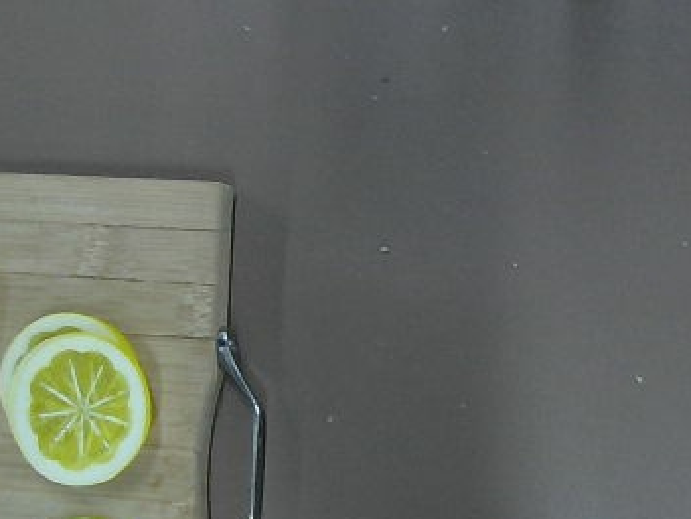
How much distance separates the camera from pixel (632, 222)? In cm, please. Looks like 36.4 cm.
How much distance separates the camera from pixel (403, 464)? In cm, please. Looks like 38.1 cm.
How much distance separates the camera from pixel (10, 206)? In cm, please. Looks like 41.1 cm.
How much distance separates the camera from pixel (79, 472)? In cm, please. Looks like 37.7 cm.
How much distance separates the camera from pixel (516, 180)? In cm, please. Looks like 37.5 cm.
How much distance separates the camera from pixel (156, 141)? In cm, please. Looks like 40.9 cm.
